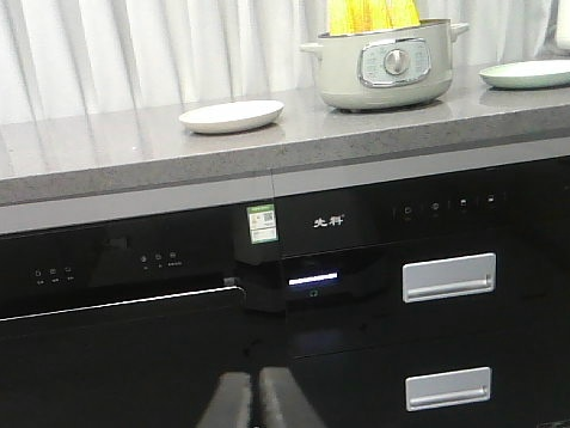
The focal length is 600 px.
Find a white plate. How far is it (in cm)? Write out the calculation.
Pixel: (201, 124)
Opposite edges: (184, 124), (281, 109)
Size in the image = sqrt((281 - 184)^2 + (124 - 109)^2) = 98 px
Physical size ≈ 17.2 cm
Depth = focal length * physical size / size in the image = 600 * 17.2 / 98 = 105.3 cm
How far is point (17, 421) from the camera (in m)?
1.088
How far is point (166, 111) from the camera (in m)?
1.397
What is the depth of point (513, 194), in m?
1.003
